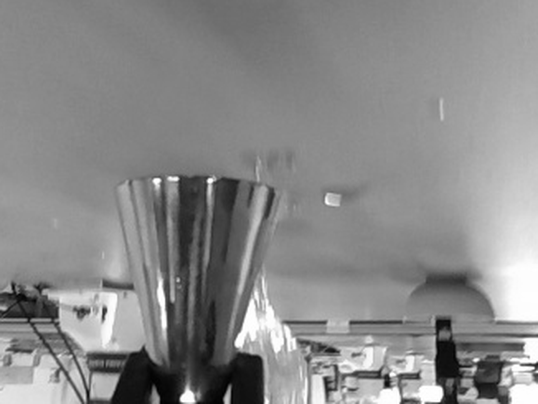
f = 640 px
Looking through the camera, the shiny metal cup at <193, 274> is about 0.134 m away.
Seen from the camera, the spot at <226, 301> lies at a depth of 0.137 m.
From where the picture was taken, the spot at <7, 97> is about 0.331 m away.
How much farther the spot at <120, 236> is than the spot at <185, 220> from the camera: 0.560 m.
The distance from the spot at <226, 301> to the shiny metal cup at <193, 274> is 0.009 m.
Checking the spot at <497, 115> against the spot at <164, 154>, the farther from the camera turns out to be the spot at <164, 154>.
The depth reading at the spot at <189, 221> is 0.133 m.
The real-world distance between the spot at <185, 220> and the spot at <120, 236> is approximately 0.579 m.
